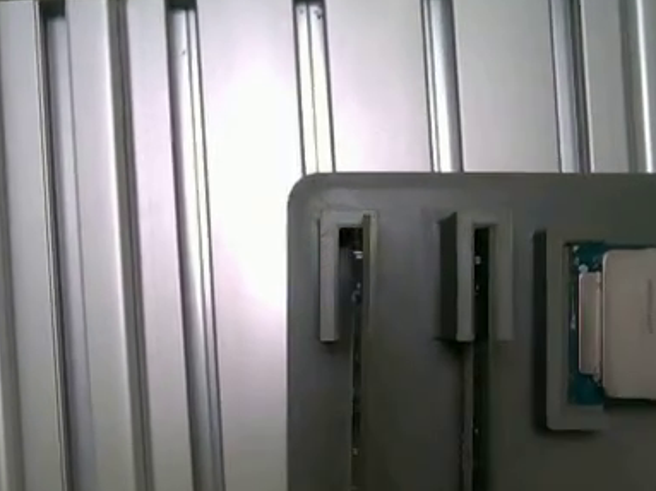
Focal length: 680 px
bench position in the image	17,409
